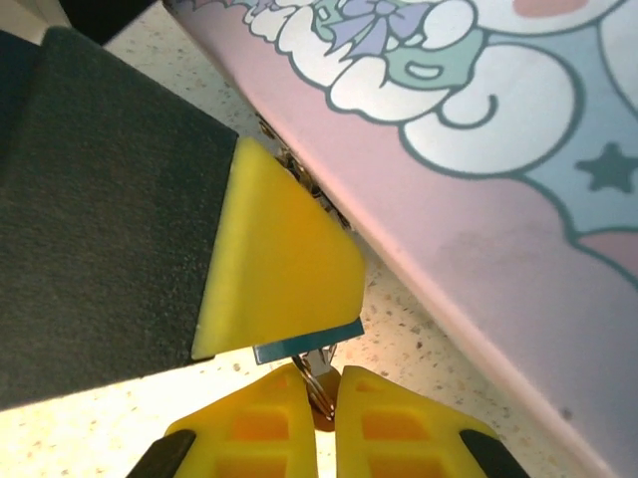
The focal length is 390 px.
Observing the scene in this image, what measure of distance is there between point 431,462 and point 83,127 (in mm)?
70

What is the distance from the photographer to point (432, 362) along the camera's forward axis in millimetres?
141

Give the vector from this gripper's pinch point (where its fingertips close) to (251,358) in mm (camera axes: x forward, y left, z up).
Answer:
(65, 29, -13)

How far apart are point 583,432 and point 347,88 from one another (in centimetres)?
5.6

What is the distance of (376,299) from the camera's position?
0.497ft

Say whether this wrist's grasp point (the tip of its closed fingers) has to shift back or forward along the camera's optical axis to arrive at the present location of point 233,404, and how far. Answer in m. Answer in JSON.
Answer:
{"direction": "back", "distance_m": 0.021}

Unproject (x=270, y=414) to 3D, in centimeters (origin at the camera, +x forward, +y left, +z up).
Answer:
(7.1, 0.9, -3.1)

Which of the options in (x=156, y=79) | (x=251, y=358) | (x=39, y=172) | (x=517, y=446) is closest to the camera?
(x=39, y=172)

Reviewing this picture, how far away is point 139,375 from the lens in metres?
0.051

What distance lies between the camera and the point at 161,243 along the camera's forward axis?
0.055m

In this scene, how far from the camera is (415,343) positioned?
144 mm

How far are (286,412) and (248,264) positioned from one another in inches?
1.20

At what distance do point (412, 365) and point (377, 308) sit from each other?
2.4 centimetres

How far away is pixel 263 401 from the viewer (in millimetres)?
73

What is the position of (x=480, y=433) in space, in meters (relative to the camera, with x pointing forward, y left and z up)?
(0.062, -0.026, -0.030)

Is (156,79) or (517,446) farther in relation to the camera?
(156,79)

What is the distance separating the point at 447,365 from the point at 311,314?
91 mm

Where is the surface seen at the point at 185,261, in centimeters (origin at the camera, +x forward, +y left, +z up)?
(5.5, 1.9, -0.3)

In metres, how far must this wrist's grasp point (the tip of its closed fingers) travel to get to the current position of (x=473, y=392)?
0.070

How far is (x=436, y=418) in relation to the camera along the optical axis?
66 mm

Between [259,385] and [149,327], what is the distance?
0.034m

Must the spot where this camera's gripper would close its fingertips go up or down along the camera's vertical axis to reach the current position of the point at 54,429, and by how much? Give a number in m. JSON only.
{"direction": "down", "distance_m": 0.049}

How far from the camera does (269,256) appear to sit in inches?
2.40

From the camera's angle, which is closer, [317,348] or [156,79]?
[317,348]

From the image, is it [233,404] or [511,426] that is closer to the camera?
[233,404]

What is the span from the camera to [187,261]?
5.5cm

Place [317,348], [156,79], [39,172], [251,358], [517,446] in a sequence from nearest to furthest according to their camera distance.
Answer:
[39,172] < [317,348] < [517,446] < [251,358] < [156,79]
